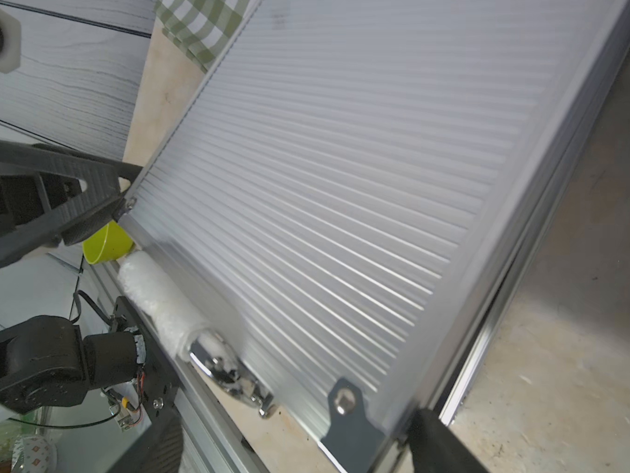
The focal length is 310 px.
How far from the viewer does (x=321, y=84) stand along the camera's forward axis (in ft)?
0.461

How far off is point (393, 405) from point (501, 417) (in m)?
0.126

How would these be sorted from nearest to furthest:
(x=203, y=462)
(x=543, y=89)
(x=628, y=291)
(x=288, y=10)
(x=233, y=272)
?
(x=543, y=89) → (x=233, y=272) → (x=628, y=291) → (x=288, y=10) → (x=203, y=462)

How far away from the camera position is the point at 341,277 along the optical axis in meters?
0.104

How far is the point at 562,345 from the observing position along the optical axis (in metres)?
0.160

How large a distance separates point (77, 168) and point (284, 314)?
129mm

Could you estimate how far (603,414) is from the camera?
150mm

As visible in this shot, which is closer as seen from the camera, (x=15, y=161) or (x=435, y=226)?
(x=435, y=226)

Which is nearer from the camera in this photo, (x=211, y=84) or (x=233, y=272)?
(x=233, y=272)

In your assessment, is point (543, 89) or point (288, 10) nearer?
point (543, 89)

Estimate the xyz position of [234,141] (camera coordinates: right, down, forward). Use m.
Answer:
(-0.042, -0.045, 0.158)

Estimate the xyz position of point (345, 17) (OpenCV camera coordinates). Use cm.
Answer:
(1.4, -9.8, 15.0)

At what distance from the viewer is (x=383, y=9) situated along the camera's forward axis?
0.138 meters

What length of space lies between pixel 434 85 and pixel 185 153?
134 mm

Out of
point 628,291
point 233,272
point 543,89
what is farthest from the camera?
point 628,291

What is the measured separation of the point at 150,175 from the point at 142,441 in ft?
0.482

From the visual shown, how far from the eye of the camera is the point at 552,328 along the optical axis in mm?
163

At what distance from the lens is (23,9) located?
42.0cm

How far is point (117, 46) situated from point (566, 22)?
24.39 inches

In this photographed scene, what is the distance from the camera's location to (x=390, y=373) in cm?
8.8

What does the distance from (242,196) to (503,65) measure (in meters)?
0.105

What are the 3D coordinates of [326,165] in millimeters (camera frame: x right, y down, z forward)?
(4, -26, 122)

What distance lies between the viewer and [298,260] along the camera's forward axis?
0.114 m
